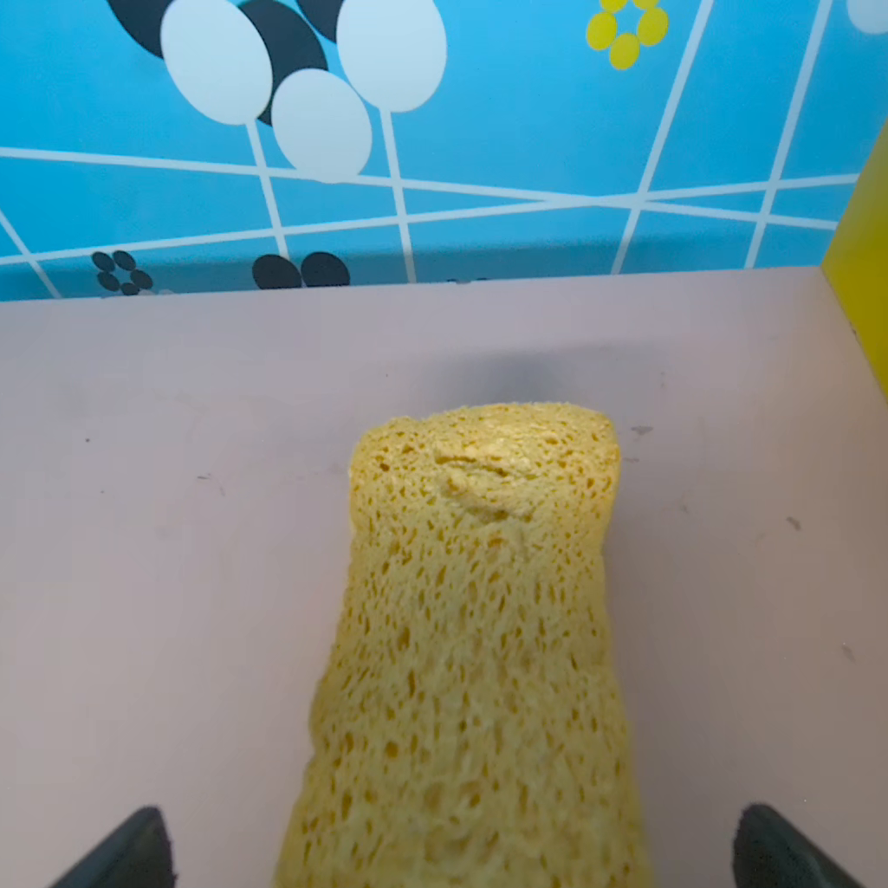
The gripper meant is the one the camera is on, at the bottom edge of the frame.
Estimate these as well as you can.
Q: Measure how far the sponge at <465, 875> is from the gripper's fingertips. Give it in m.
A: 0.007 m.
